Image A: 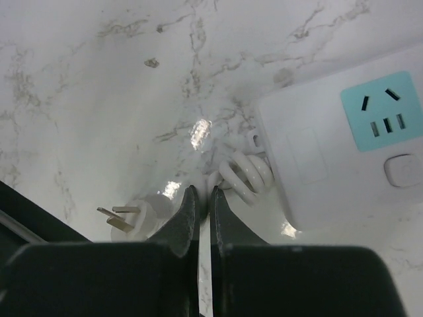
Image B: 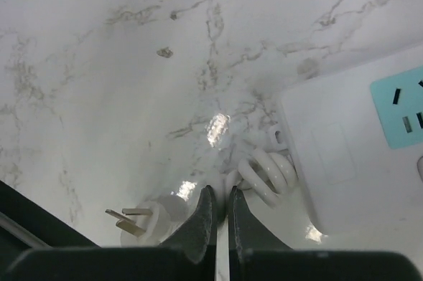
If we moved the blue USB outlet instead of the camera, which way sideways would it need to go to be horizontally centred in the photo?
Left.
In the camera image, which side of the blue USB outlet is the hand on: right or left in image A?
Left.
